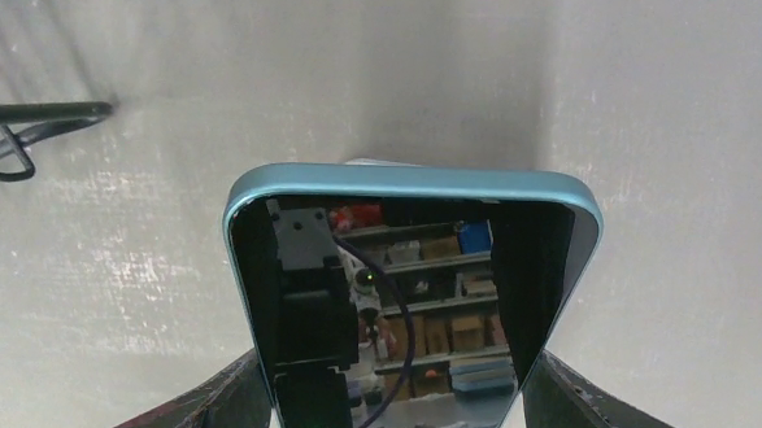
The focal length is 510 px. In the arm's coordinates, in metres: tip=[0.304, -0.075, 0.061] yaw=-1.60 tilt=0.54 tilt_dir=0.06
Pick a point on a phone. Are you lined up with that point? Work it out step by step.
Phone: pixel (405, 289)
Going straight down, the gripper lands at: (402, 359)
Error right in the picture ~ 0.002 m
Error up in the picture ~ 0.032 m
Picture right, in the arm's axes = (cos(yaw), sin(yaw)) = (cos(-1.60), sin(-1.60)) = (-0.029, -1.000)
Picture up, in the arm's axes = (-sin(yaw), cos(yaw)) = (1.000, -0.029)
Move = error right * picture right + error up * picture up = 0.002 * (-0.029, -1.000) + 0.032 * (1.000, -0.029) = (0.032, -0.003) m
Target = tip + move = (0.304, -0.075) + (0.032, -0.003) = (0.336, -0.078) m
Length of the move = sqrt(0.032**2 + (-0.003)**2) = 0.032 m
Lined up (within 0.02 m)? 0.032 >= 0.02, so no
